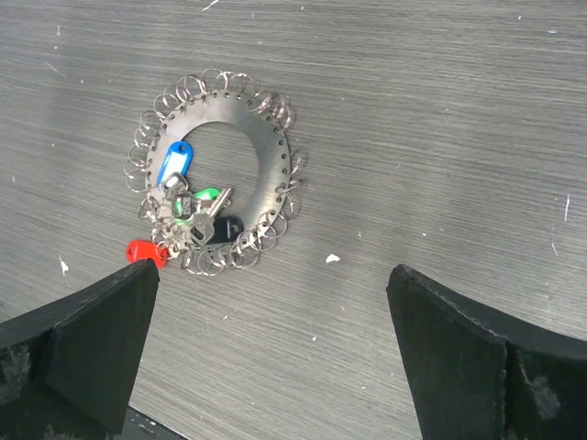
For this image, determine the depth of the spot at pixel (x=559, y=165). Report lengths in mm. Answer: 253
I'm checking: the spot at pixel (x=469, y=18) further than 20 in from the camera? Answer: no
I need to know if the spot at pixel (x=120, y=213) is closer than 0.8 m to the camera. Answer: yes
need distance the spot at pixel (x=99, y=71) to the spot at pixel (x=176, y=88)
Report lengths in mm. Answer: 97
